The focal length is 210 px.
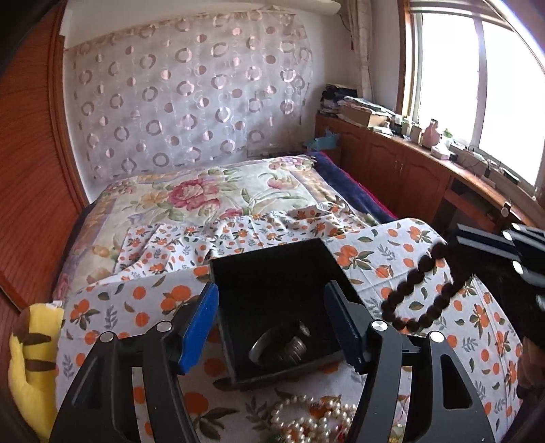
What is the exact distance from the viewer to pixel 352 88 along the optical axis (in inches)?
64.11

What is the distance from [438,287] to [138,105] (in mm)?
2094

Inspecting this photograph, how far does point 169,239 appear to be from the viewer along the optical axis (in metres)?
0.70

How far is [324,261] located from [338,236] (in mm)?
109

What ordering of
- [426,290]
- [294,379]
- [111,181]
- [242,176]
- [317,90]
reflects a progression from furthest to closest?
[317,90], [111,181], [242,176], [426,290], [294,379]

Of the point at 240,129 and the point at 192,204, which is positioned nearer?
the point at 192,204

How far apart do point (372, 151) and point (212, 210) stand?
127.7 cm

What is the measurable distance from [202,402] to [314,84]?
7.550ft

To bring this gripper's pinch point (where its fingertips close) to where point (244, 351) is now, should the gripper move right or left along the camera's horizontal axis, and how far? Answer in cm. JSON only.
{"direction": "left", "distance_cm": 2.8}

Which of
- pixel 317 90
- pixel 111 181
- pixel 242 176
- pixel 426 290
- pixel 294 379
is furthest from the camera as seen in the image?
pixel 317 90

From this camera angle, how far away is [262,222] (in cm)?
78.9

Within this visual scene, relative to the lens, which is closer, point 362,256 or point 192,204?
point 362,256

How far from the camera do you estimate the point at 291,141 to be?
1982mm

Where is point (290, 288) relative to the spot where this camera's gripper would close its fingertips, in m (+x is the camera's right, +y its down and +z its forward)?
(0.022, 0.033, 0.113)

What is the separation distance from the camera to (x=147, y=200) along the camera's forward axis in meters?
0.91

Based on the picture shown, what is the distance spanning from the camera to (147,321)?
201 millimetres

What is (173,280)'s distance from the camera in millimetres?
251

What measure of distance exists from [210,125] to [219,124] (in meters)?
0.09

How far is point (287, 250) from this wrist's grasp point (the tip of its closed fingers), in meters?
0.10

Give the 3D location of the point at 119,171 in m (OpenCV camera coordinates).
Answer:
(-1.435, -0.568, 1.531)

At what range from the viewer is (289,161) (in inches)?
50.78

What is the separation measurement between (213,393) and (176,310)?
0.11m

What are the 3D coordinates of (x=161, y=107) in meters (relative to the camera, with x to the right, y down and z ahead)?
(-0.946, -1.065, 1.380)

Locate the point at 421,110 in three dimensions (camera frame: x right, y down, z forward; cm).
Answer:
(131.9, -106.8, 126.4)

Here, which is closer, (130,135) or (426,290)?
(426,290)

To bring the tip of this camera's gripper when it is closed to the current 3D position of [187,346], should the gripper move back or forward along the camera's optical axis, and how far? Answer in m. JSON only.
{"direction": "back", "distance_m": 0.063}

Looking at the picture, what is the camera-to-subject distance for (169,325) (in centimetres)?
7.0
